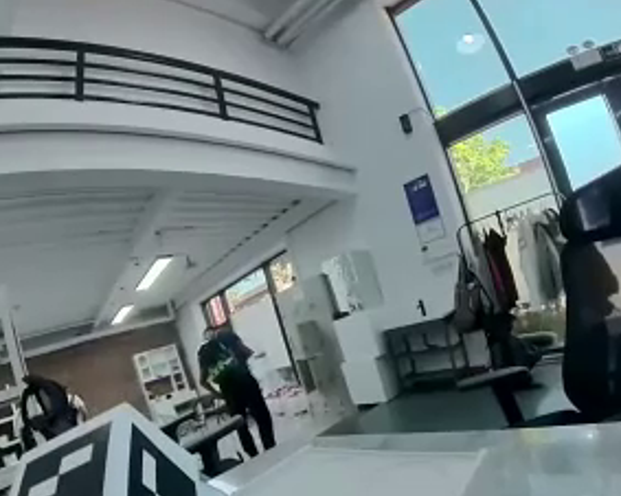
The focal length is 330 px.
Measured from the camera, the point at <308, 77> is 170.5in away.
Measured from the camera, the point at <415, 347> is 122.1in away.
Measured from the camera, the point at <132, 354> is 221.4in away.
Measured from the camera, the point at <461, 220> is 119.4in away.
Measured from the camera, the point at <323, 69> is 163.7in away.
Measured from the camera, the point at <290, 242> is 178.8in away.
